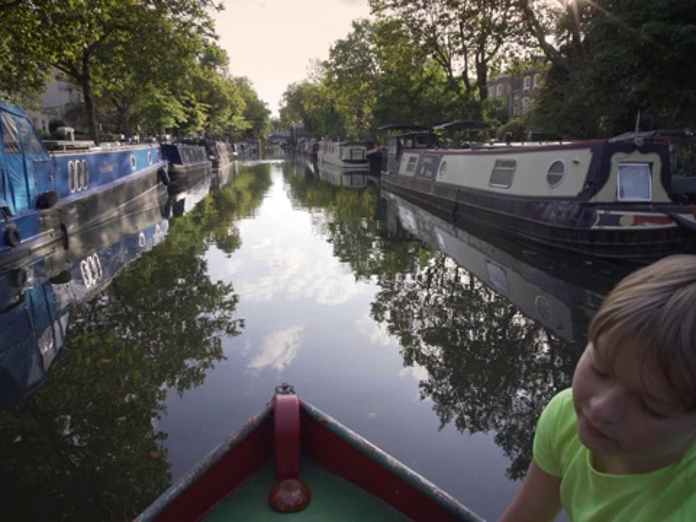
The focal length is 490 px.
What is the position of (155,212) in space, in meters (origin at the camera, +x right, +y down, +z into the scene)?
(-6.96, -1.77, 18.28)

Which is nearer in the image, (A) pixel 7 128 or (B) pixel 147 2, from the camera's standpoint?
(A) pixel 7 128

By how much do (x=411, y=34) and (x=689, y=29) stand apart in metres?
19.0

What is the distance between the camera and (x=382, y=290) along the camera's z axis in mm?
8997

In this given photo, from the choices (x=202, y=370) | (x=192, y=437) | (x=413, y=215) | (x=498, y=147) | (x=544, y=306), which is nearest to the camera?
(x=192, y=437)

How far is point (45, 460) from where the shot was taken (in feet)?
13.9

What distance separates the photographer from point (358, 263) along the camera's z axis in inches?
435

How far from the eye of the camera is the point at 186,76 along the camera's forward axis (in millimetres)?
27267

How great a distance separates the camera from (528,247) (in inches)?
459

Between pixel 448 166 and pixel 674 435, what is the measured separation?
17234mm

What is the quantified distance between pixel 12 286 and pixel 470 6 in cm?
2367

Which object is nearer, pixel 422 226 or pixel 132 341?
pixel 132 341

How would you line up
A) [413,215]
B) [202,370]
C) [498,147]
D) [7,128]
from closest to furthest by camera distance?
[202,370]
[7,128]
[498,147]
[413,215]

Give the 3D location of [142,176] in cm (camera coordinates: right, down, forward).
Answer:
(-795, -330, 1957)

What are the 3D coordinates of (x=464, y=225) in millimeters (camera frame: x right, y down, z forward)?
(3614, -1097, 15111)

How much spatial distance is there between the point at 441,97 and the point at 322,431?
116 feet

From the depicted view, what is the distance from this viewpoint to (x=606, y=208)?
969 centimetres

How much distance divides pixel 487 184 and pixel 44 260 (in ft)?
36.7

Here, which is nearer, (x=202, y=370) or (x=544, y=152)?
(x=202, y=370)

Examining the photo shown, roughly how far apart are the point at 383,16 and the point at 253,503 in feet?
101

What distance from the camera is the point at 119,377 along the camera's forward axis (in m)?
5.68

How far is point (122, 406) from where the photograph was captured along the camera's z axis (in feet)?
16.6

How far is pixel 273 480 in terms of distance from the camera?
2.95m
